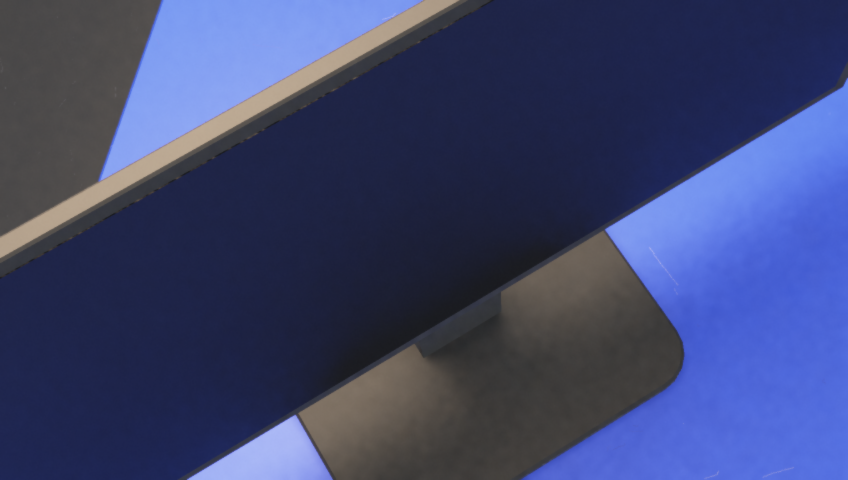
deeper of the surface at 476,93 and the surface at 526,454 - the surface at 526,454
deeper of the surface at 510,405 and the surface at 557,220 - the surface at 510,405
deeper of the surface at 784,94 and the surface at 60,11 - the surface at 60,11
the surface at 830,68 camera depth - 693 millimetres
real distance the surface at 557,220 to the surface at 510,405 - 149 millimetres
